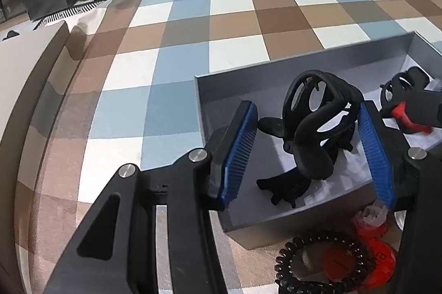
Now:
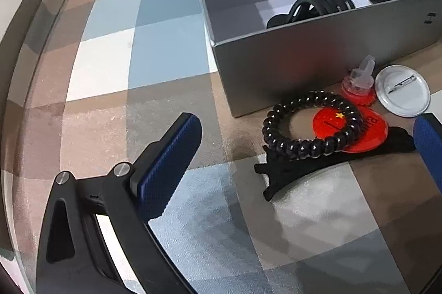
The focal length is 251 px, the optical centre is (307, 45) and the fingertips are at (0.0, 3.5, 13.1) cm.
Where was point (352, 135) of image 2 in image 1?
[359, 279]
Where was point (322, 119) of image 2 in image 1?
[332, 257]
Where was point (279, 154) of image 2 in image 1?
[290, 291]
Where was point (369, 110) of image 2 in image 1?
[380, 243]
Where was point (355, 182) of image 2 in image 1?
out of view
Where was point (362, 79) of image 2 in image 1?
[374, 218]
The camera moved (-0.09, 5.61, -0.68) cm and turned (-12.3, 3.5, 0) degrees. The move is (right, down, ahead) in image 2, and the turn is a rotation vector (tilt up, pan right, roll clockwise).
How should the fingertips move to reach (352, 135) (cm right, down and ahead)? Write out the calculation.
In image 1: (359, 279)
Lens distortion: too large to triangulate
Depth by eye ≈ 11.5 cm
Right of the camera ≈ 2.2 cm
Down from the camera ≈ 4.4 cm
From the fingertips = (right, down, depth) - fingertips = (2.2, 4.4, 11.5) - (0.0, 3.5, 13.1) = (2.2, 0.9, -1.6) cm
Between the fingers? maybe
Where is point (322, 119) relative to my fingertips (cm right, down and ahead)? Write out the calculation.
In image 1: (332, 257)
Lens distortion: too large to triangulate
Depth by eye ≈ 13.9 cm
Right of the camera ≈ 0.9 cm
Down from the camera ≈ 4.3 cm
From the fingertips = (right, down, depth) - fingertips = (0.9, 4.3, 13.9) - (0.0, 3.5, 13.1) = (0.9, 0.8, 0.8) cm
Between the fingers? maybe
